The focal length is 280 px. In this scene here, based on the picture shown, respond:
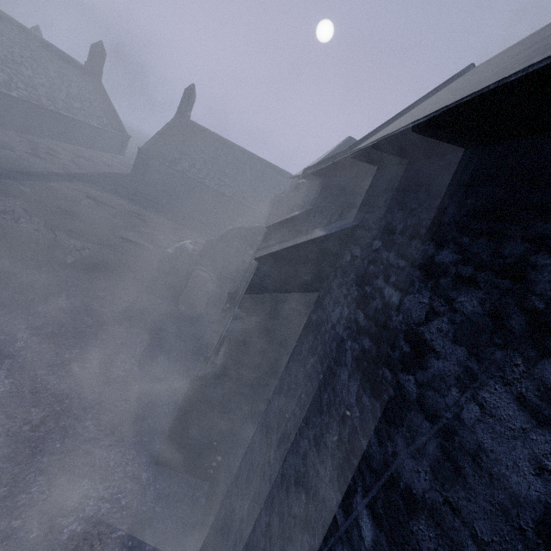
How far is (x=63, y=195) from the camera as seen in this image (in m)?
16.5

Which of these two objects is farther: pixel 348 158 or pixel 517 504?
pixel 348 158

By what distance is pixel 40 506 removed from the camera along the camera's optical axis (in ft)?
14.0

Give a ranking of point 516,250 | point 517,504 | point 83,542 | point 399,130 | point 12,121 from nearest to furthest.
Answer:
point 517,504 < point 516,250 < point 399,130 < point 83,542 < point 12,121

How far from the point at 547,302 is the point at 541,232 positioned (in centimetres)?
43

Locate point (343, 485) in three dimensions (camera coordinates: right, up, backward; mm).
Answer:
(507, -1574, -2068)

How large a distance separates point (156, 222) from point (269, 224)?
14659 millimetres

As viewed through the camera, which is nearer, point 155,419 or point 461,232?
point 461,232

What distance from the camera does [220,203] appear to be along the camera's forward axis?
34438 millimetres

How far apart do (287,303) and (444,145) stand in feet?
9.62

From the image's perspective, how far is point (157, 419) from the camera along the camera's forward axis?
255 inches

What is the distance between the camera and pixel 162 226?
65.8ft

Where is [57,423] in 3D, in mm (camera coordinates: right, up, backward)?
(-4301, -2910, -5430)

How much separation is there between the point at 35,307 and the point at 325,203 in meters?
8.55

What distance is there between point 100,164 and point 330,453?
1417 inches

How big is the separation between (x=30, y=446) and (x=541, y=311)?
727 cm

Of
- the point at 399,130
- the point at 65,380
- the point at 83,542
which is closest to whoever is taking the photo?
the point at 399,130

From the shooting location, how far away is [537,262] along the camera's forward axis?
145cm

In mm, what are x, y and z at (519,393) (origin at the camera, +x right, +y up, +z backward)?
(1121, -544, -1266)

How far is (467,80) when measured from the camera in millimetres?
7664

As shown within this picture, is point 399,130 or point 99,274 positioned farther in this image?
point 99,274

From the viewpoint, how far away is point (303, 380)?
355 centimetres

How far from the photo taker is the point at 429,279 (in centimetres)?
217
